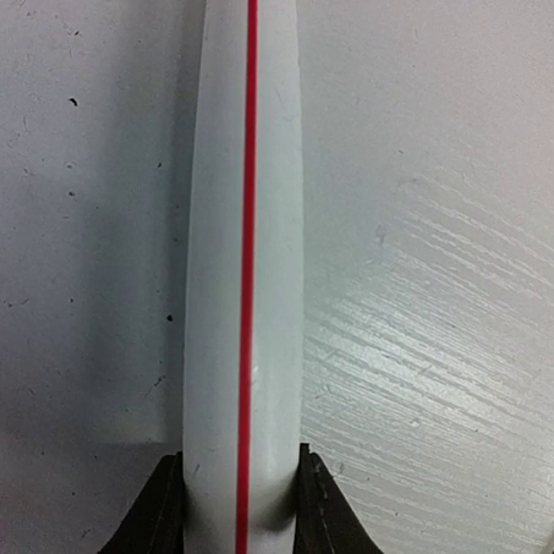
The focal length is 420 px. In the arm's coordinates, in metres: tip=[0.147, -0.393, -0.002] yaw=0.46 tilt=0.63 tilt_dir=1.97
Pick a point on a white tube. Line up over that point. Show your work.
White tube: at (218, 237)
Where the gripper would land: (245, 466)
Offset right in the image ≈ -0.006 m
Offset up in the image ≈ 0.055 m
Image right, in the arm's axes = (cos(yaw), sin(yaw)) = (cos(0.46), sin(0.46)) = (0.896, 0.444)
Image up, in the arm's axes = (-sin(yaw), cos(yaw)) = (-0.444, 0.896)
Move = offset right * image right + offset up * image up = -0.006 * (0.896, 0.444) + 0.055 * (-0.444, 0.896) = (-0.030, 0.047) m
New position = tip + move = (0.147, -0.393) + (-0.030, 0.047) = (0.117, -0.346) m
Distance to move = sqrt((-0.030)^2 + 0.047^2) = 0.056 m
Lined up already (within 0.02 m)? 0.056 >= 0.02, so no
